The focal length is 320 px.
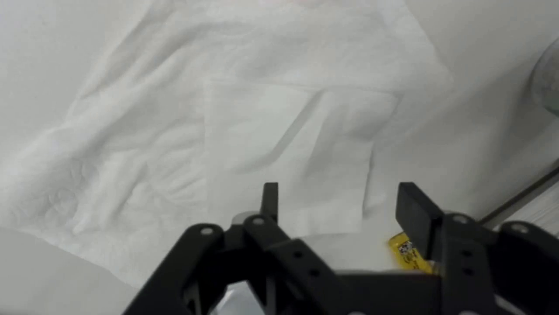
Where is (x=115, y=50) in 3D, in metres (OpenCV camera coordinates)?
(-0.095, -0.063, 0.184)

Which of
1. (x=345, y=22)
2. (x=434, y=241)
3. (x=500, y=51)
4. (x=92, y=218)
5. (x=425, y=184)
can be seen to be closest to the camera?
(x=434, y=241)

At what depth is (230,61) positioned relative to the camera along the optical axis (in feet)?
0.626

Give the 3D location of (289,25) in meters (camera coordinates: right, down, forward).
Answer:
(0.005, -0.077, 0.185)

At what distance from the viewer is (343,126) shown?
22.5 centimetres

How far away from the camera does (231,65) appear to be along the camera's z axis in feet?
0.632

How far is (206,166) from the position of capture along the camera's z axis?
22.6 centimetres

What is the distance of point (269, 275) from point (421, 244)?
7.3cm

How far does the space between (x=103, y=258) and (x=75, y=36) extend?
6.63 inches

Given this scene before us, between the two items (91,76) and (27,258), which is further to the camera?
(27,258)

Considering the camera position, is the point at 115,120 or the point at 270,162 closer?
the point at 115,120

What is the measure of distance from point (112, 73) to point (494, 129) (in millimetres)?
272

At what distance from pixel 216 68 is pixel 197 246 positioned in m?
0.121

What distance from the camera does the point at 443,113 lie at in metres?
0.232

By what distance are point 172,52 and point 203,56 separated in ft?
0.059

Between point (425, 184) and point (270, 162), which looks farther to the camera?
point (425, 184)

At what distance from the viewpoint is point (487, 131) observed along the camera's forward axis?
0.246 meters

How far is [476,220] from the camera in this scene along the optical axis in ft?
0.981

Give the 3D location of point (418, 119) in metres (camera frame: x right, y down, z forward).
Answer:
(0.099, -0.029, 0.232)

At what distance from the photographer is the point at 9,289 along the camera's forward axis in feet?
0.867

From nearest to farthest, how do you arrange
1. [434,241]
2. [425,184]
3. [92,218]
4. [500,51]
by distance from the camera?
[434,241] < [500,51] < [92,218] < [425,184]

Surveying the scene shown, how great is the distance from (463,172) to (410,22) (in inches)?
5.43

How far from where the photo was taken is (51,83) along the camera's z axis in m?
0.189
